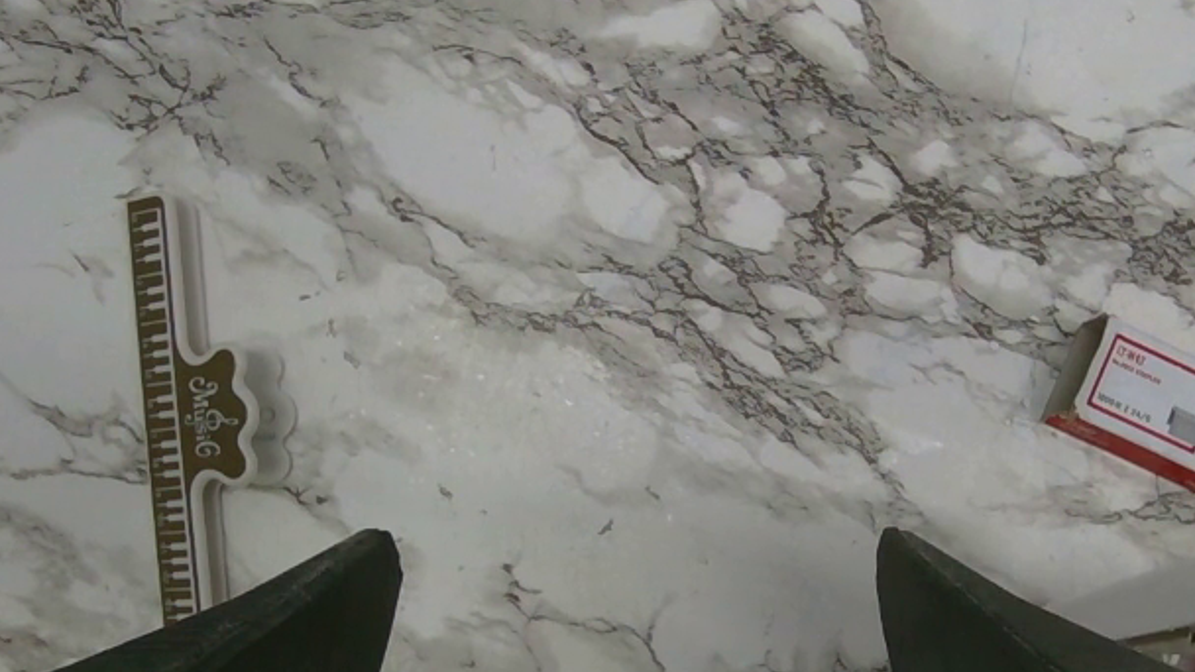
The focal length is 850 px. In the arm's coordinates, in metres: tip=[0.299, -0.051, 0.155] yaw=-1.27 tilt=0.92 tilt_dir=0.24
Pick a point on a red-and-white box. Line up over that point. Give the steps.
Red-and-white box: pixel (1144, 401)
Spot straight below the gripper: (619, 514)
Error right in the picture ≈ 0.177 m
Error up in the picture ≈ 0.037 m
Picture right, in the arm's axes = (cos(yaw), sin(yaw)) = (cos(-1.27), sin(-1.27)) = (0.296, -0.955)
Picture up, in the arm's axes = (-sin(yaw), cos(yaw)) = (0.955, 0.296)
Move = error right · picture right + error up · picture up = 0.177 · (0.296, -0.955) + 0.037 · (0.955, 0.296) = (0.088, -0.158) m
Goal = tip + move = (0.299, -0.051) + (0.088, -0.158) = (0.387, -0.209) m
Distance to move = √(0.088² + (-0.158)²) = 0.181 m
Lined up already (within 0.02 m)? 0.181 ≥ 0.02, so no
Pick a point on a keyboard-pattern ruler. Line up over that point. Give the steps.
Keyboard-pattern ruler: pixel (197, 399)
Spot straight below the gripper: (619, 514)
Error right in the picture ≈ -0.134 m
Error up in the picture ≈ 0.037 m
Picture right, in the arm's axes = (cos(yaw), sin(yaw)) = (cos(-1.27), sin(-1.27)) = (0.296, -0.955)
Picture up, in the arm's axes = (-sin(yaw), cos(yaw)) = (0.955, 0.296)
Move = error right · picture right + error up · picture up = -0.134 · (0.296, -0.955) + 0.037 · (0.955, 0.296) = (-0.004, 0.139) m
Goal = tip + move = (0.299, -0.051) + (-0.004, 0.139) = (0.295, 0.088) m
Distance to move = √((-0.004)² + 0.139²) = 0.139 m
Lined up already (within 0.02 m)? 0.139 ≥ 0.02, so no
